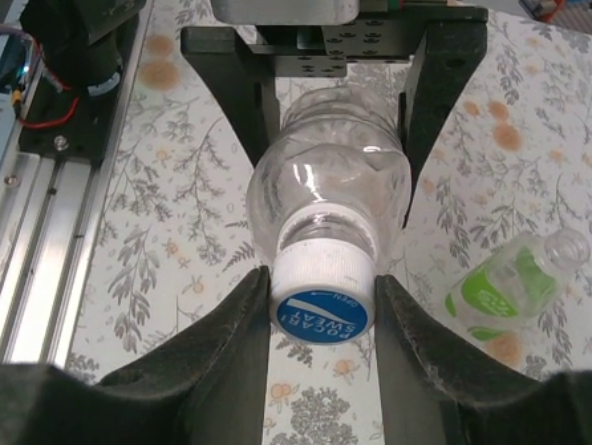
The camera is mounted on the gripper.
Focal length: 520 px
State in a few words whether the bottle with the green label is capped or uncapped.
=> uncapped
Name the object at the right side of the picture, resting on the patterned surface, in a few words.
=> clear bottle with green label
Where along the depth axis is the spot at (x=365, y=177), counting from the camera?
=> 6.9 inches.
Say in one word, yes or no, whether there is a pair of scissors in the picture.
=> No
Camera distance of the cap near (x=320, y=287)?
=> 5.3 inches.
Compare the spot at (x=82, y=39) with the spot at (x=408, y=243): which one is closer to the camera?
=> The spot at (x=82, y=39).
